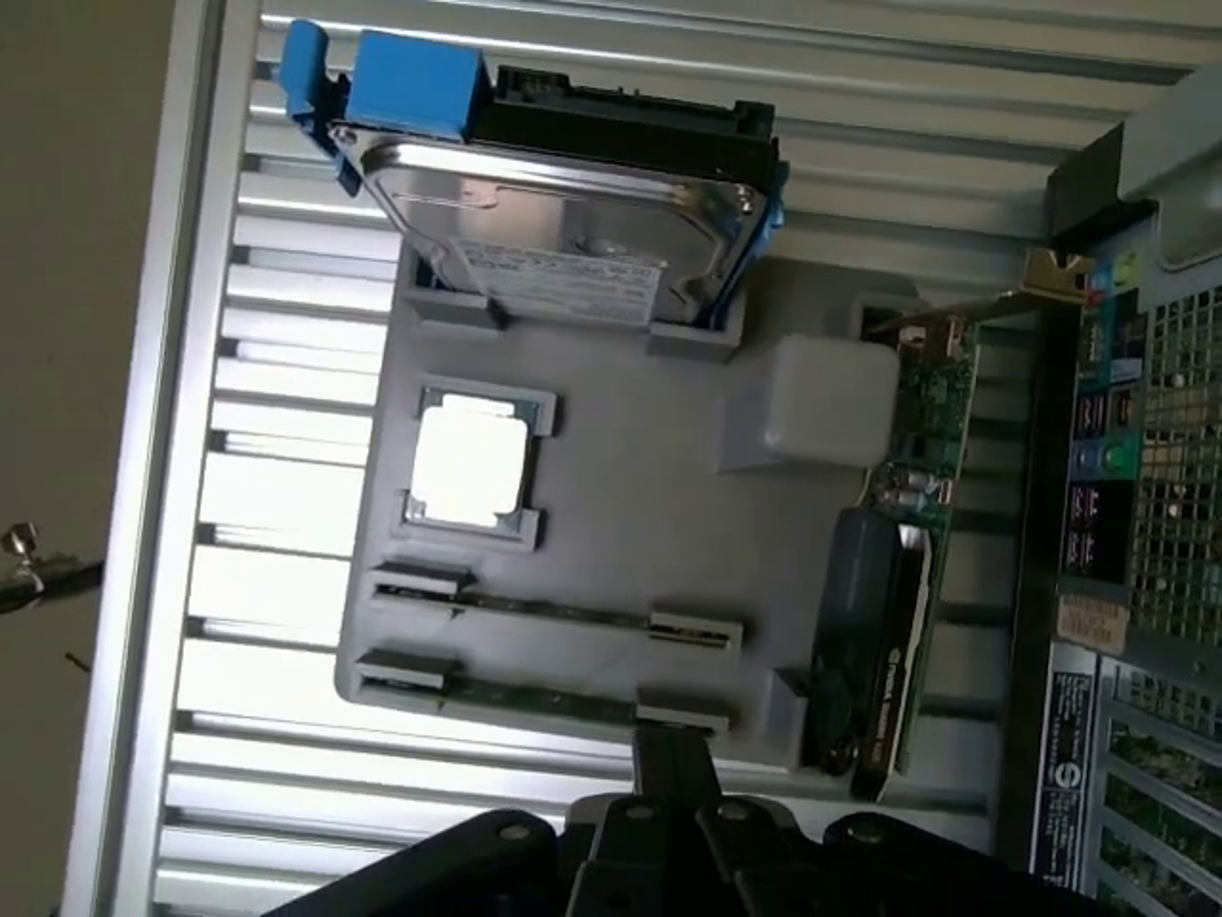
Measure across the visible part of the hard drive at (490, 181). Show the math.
Physical size ≈ 10.9 cm
Opposite edges: (325, 149), (767, 235)
Size in the image = √((767 - 325)² + (235 - 149)²) = 450 px
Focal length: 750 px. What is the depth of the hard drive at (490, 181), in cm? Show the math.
Distance = focal length · physical size / size in the image = 750 · 10.9 / 450 = 18.2 cm
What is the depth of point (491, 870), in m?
0.093
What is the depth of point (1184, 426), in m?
0.242
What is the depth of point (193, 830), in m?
0.315
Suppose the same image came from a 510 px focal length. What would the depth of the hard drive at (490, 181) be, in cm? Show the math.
Distance = focal length · physical size / size in the image = 510 · 10.9 / 450 = 12.4 cm
